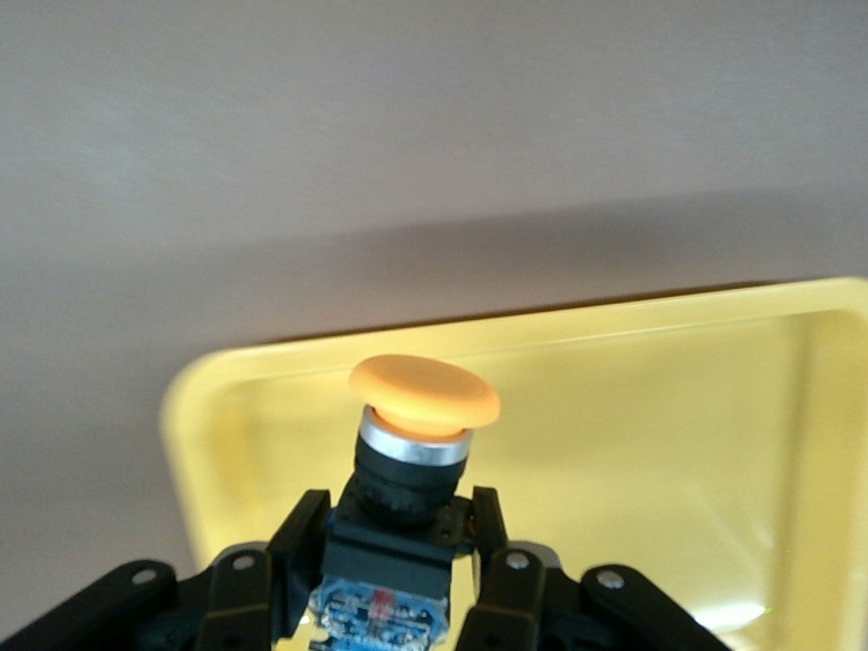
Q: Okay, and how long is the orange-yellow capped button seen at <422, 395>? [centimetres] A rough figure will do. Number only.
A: 4
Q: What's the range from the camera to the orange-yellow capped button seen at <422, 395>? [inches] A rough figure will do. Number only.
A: 5
